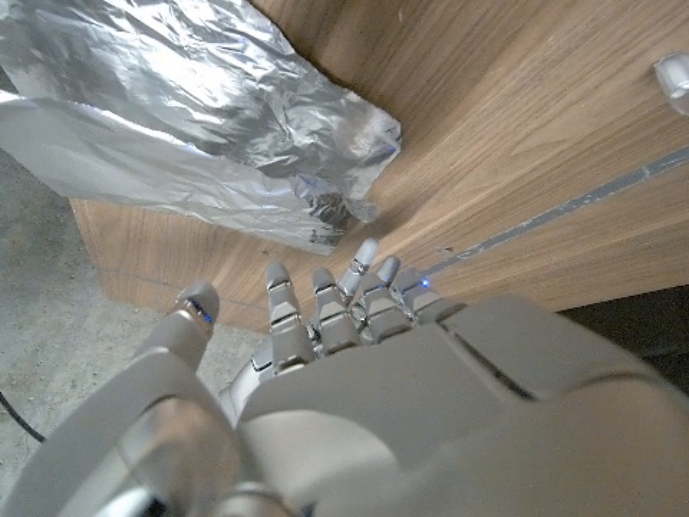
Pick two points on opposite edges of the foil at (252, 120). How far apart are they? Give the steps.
Actual span ~ 31.0 cm
Endpoints: (0, 63), (396, 153)
Span in the image = sqrt((396 - 0)**2 + (153 - 63)**2) = 406 px
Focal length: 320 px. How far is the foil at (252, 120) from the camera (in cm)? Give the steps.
Depth = focal length * actual span / span in the image = 320 * 31.0 / 406 = 24.4 cm
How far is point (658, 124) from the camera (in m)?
0.224
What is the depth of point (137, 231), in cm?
49.1
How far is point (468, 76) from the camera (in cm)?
21.5
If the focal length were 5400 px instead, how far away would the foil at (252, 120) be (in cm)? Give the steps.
Depth = focal length * actual span / span in the image = 5400 * 31.0 / 406 = 412.3 cm
